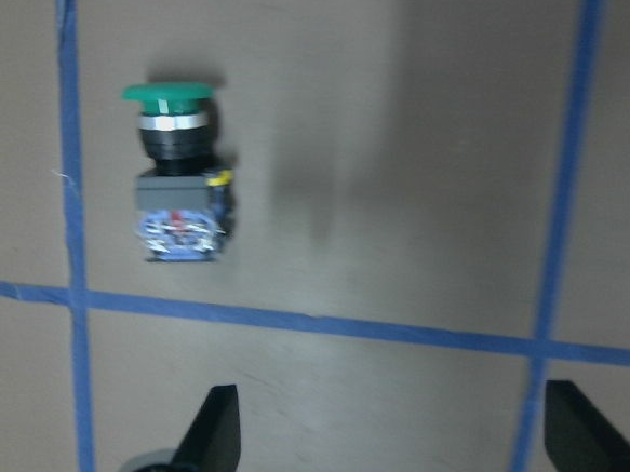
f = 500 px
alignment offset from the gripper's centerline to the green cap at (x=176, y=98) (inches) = left by 3.4 / up by 3.9
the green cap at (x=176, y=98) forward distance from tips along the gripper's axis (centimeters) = 6.2
